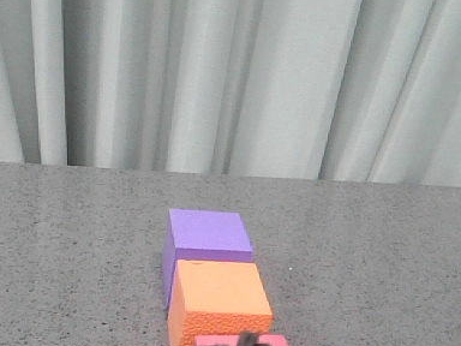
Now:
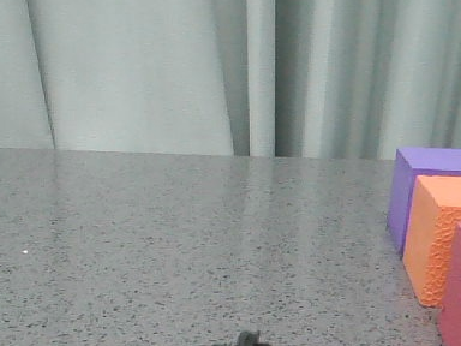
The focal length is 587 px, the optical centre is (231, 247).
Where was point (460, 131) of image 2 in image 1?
[239, 144]
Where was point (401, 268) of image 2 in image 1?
[165, 331]
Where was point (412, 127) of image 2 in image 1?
[196, 144]
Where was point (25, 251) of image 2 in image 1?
out of view
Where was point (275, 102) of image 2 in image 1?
[66, 110]
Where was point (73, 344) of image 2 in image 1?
out of view
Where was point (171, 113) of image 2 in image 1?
out of view
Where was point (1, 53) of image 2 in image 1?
out of view
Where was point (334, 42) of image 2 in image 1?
[123, 61]
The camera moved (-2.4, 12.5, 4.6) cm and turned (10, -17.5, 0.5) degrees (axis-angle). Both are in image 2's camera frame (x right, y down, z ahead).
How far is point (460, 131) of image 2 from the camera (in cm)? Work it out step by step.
In image 1: (239, 144)
Lens distortion: small
Without the rotation = (239, 144) rotated by (-10, 17.5, -0.5) degrees = (423, 245)
Disparity in y = 245 − 131 = 114 px
Pixels from centre = 245 − 247 = -2 px
Depth = (focal length × move down − pixels from centre × move ahead) ÷ disparity = (587 × 12.5 − (-2) × 4.6) ÷ 114 = (7337.5 − (-9.2)) ÷ 114 = 7346.7 ÷ 114 = 64.4 cm
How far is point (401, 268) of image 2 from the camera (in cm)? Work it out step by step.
In image 1: (165, 331)
Lens distortion: small
Without the rotation = (165, 331) rotated by (-10, 17.5, -0.5) degrees = (349, 442)
Disparity in y = 442 − 268 = 174 px
Pixels from centre = 442 − 247 = 195 px
Depth = (focal length × move down − pixels from centre × move ahead) ÷ disparity = (587 × 12.5 − 195 × 4.6) ÷ 174 = (7337.5 − 897) ÷ 174 = 6440.5 ÷ 174 = 37.0 cm
